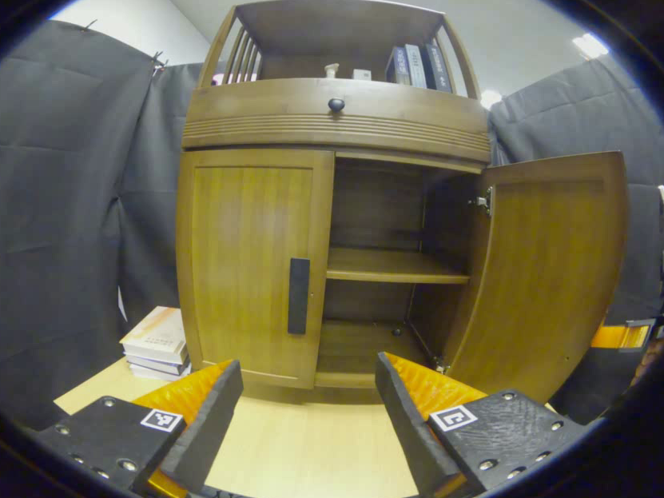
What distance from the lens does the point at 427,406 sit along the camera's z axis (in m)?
0.079

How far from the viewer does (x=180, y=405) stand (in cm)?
7.2

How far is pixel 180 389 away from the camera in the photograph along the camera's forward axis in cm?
8.4

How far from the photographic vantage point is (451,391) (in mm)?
85

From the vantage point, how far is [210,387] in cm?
9.4

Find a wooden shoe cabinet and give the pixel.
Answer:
[335,126]

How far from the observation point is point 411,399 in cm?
8.7

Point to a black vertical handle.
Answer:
(298, 296)
